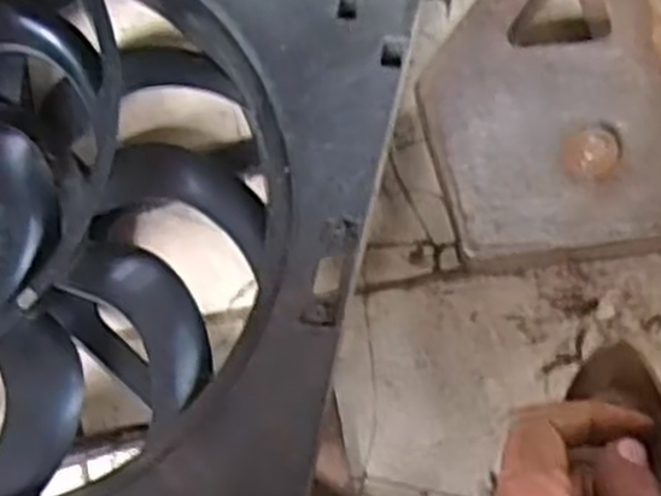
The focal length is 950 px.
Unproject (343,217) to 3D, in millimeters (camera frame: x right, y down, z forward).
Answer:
(5, -16, 563)

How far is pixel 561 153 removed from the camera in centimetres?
58.6

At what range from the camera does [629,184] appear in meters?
0.578

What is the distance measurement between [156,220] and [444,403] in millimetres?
223

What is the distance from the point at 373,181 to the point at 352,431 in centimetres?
15.9

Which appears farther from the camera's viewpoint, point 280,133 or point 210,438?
point 280,133

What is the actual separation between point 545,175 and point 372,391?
16.4cm

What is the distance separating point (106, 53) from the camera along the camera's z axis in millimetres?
551

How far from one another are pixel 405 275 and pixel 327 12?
16.8cm

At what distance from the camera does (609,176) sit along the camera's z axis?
574 millimetres

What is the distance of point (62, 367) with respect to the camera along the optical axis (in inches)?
21.69

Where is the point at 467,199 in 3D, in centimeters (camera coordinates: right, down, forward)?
(7.6, -2.5, 58.5)

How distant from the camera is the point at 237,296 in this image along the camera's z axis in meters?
0.624

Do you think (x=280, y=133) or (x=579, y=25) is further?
(x=579, y=25)

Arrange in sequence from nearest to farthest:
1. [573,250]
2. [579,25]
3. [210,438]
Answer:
[210,438] → [573,250] → [579,25]

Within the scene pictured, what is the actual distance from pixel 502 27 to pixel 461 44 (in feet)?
0.077

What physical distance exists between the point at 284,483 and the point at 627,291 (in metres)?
0.263

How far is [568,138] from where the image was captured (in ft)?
1.920

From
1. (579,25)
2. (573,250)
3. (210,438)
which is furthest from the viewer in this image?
(579,25)

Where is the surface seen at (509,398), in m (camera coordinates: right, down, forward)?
(0.110, 0.096, 0.619)

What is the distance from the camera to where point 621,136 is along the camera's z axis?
58.1 centimetres

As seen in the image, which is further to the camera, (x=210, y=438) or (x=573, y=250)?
(x=573, y=250)

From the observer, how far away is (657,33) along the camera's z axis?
22.79 inches
